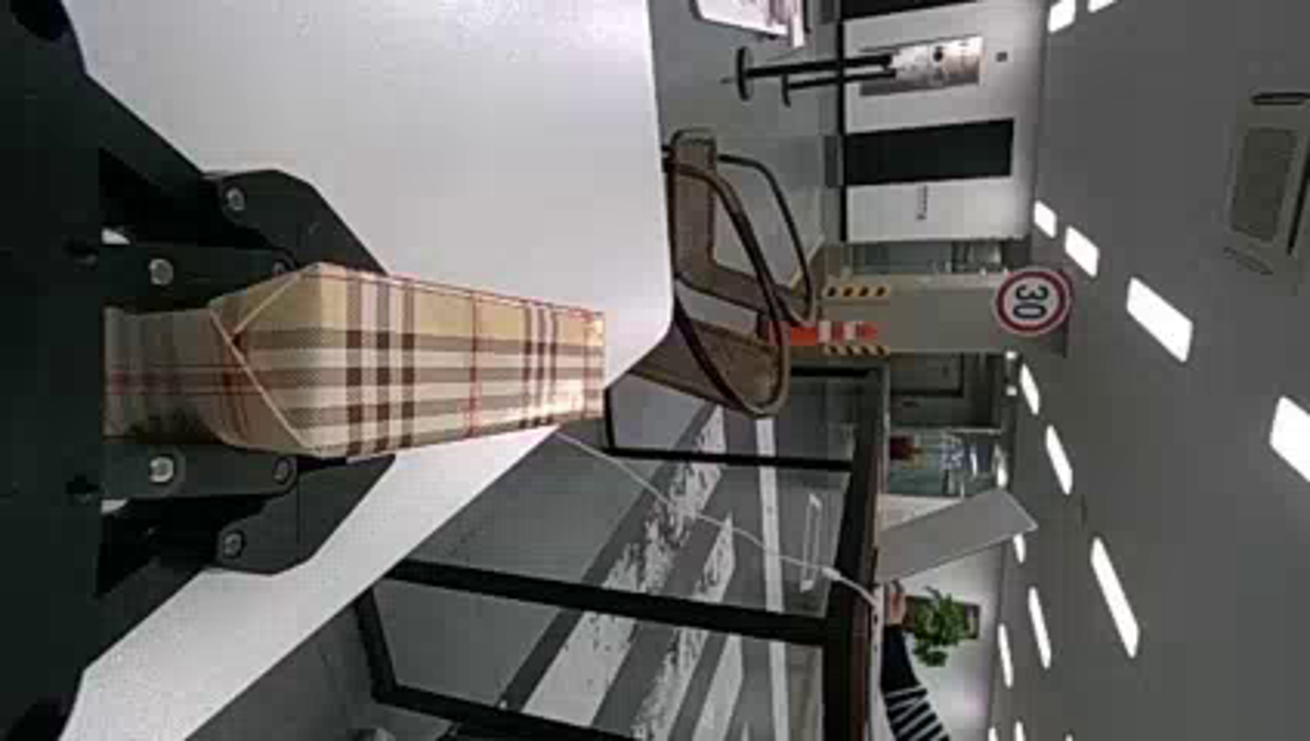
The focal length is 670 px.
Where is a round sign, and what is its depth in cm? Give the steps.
Pixel: (1033, 304)
Opposite edges: (996, 302), (1070, 302)
Size in pixels = 1070 − 996 = 74 px
Physical size ≈ 45.5 cm
Distance from the camera = focal length × physical size / size in pixels = 670 × 45.5 / 74 = 412.0 cm
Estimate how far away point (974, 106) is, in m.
9.01
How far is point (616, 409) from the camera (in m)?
2.44
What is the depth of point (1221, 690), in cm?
373.2
